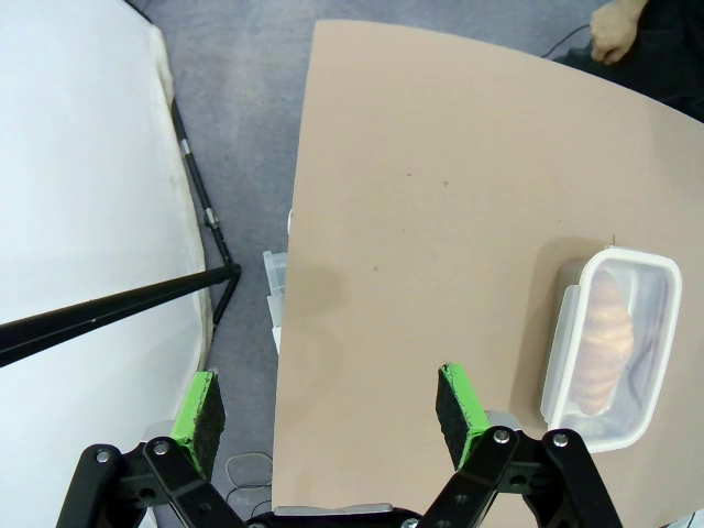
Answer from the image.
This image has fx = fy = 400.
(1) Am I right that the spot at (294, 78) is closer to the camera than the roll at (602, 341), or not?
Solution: no
